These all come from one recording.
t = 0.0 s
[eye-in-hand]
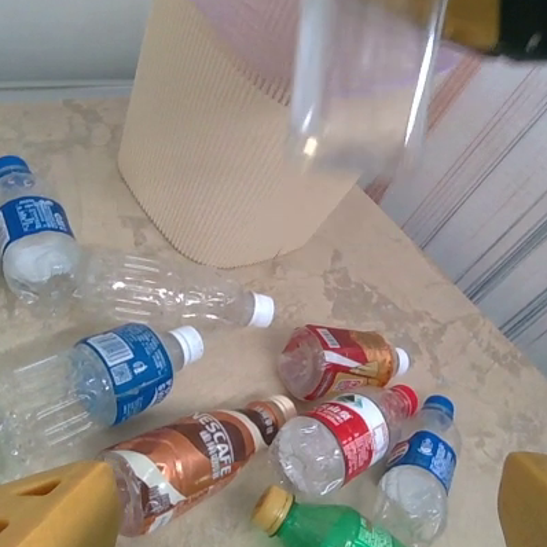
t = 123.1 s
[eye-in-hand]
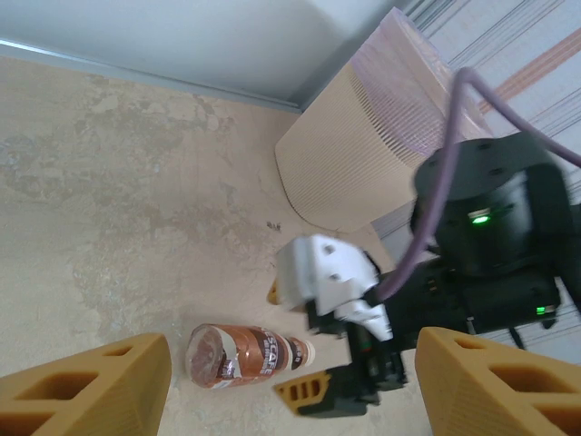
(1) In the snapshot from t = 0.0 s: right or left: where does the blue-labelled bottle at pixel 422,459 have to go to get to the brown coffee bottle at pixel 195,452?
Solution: left
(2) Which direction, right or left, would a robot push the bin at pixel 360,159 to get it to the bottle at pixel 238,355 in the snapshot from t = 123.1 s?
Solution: left
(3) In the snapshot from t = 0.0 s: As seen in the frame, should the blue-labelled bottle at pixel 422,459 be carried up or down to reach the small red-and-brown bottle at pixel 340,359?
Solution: up
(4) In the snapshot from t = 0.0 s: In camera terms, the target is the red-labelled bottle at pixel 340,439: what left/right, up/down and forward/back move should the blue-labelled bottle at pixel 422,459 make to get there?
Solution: left by 72 mm, up by 32 mm, back by 50 mm
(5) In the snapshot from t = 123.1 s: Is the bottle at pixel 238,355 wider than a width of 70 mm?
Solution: no
